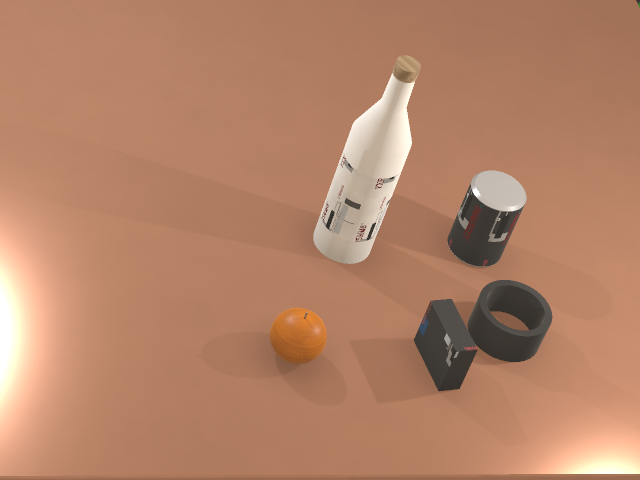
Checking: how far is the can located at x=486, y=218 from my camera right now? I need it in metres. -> 2.51 meters
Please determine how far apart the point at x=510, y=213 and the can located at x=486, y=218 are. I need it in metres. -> 0.03 meters
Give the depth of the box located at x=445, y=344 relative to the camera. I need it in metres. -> 2.37 meters
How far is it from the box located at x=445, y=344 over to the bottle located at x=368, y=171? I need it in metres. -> 0.23 meters
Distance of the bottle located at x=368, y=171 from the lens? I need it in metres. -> 2.40 meters
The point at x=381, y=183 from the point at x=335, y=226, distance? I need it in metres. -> 0.10 meters
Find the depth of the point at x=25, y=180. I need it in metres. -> 2.47 meters
